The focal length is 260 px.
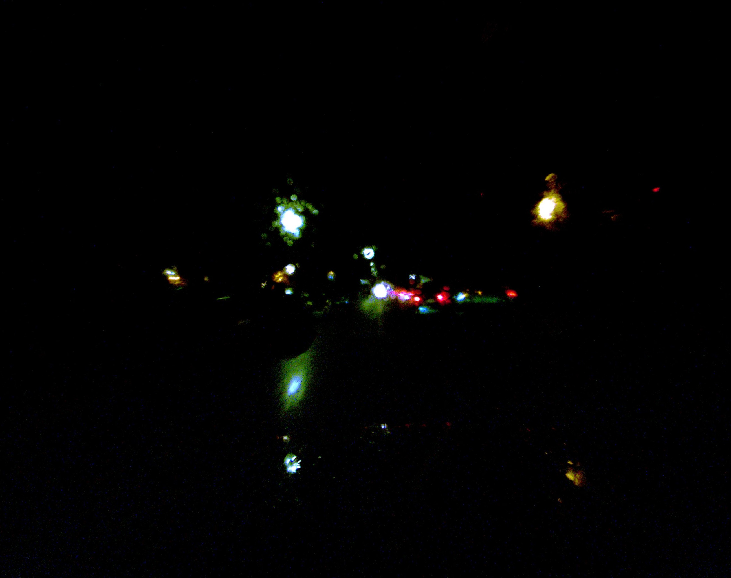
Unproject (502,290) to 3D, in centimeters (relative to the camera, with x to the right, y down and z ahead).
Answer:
(1161, -12, 2190)

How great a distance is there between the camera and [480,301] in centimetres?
2223

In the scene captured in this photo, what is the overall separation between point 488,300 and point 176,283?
65522 millimetres

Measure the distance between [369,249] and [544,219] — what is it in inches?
1329

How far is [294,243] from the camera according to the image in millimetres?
56559

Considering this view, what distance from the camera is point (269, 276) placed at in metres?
57.4

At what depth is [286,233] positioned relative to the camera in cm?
5848

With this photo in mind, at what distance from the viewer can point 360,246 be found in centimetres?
5659

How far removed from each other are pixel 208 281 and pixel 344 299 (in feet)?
160

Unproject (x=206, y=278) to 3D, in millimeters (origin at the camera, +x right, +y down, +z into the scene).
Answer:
(-36900, -3100, 59012)

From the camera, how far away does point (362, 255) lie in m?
54.8

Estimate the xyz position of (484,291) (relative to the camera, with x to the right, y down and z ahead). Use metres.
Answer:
(10.68, -0.04, 23.39)

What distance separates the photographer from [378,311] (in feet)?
61.0

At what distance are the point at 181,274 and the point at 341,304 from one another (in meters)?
53.1

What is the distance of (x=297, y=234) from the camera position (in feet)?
194

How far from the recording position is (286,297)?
9.32m
